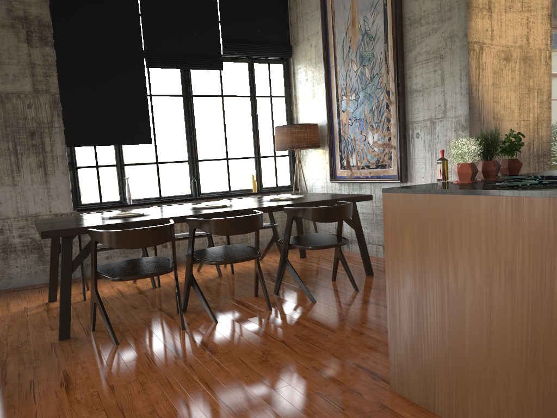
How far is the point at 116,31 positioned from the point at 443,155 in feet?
18.8

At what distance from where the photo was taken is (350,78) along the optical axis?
278 inches

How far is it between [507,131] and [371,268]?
2291 millimetres

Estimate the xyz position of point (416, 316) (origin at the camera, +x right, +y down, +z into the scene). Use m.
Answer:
(0.78, 0.52, 2.74)

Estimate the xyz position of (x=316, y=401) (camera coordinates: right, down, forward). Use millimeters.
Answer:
(229, 1076, 2925)

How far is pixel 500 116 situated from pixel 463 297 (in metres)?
3.98

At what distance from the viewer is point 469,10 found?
5276 mm

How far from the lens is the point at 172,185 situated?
7710mm

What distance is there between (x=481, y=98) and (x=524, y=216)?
3.87 meters

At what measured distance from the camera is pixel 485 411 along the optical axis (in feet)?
7.83

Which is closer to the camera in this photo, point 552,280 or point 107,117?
point 552,280

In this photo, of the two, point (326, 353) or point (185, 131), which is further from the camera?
point (185, 131)

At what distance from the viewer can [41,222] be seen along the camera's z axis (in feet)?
16.9

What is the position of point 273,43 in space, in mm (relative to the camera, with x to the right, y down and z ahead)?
(-79, -3103, 8256)

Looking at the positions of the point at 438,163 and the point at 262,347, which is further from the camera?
the point at 262,347

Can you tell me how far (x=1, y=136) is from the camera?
6449mm

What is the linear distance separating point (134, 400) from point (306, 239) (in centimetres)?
278

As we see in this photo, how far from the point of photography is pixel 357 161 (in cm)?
715

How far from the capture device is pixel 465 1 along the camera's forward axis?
5.26 metres

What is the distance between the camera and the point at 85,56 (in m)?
6.88

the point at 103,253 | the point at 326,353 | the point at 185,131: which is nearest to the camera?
the point at 326,353

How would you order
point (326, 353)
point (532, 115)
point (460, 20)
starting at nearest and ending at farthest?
point (326, 353) → point (460, 20) → point (532, 115)

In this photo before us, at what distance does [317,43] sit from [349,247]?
3331 mm
